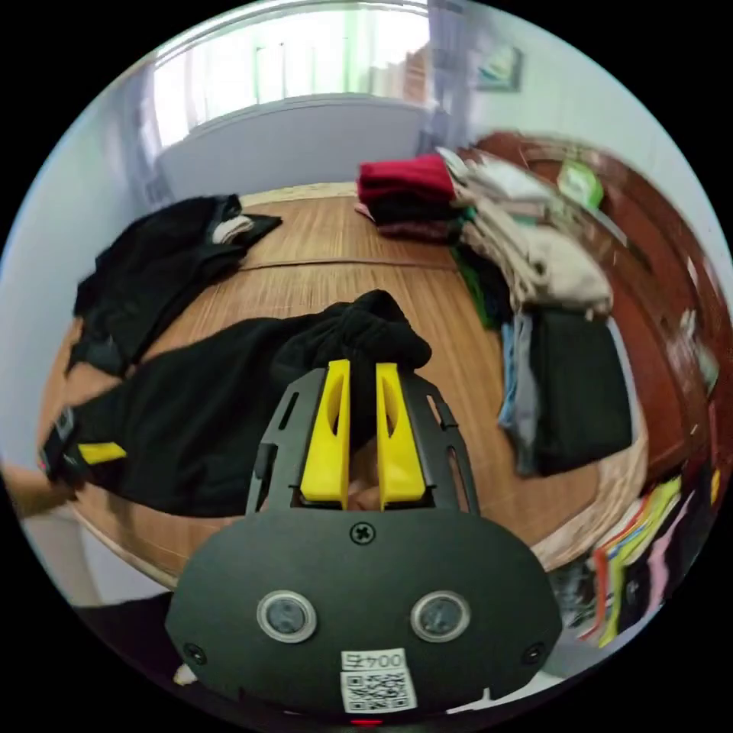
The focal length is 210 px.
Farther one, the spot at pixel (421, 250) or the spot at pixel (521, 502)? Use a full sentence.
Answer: Measured from the camera, the farther of the spot at pixel (421, 250) and the spot at pixel (521, 502) is the spot at pixel (421, 250).
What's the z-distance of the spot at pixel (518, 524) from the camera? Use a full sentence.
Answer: The spot at pixel (518, 524) is at a depth of 9.5 in.
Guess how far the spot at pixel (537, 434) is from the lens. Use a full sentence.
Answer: The estimated depth of the spot at pixel (537, 434) from the camera is 9.4 in.
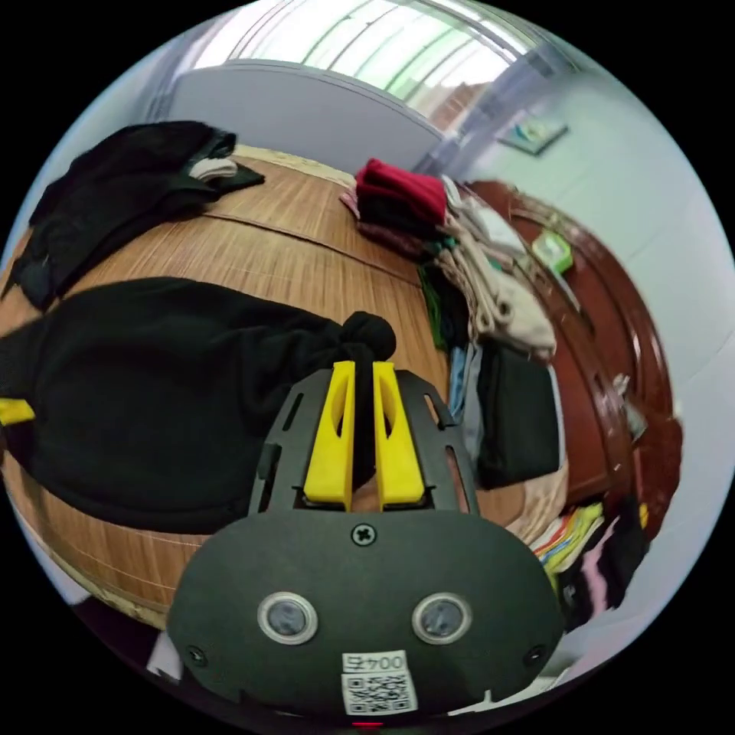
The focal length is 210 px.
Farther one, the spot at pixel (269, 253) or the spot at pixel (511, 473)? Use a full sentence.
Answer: Measured from the camera, the farther of the spot at pixel (269, 253) and the spot at pixel (511, 473) is the spot at pixel (269, 253).
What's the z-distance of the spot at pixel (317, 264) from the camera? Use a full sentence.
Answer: The spot at pixel (317, 264) is at a depth of 15.5 in.
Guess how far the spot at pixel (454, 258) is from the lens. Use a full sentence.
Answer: The estimated depth of the spot at pixel (454, 258) from the camera is 18.3 in.
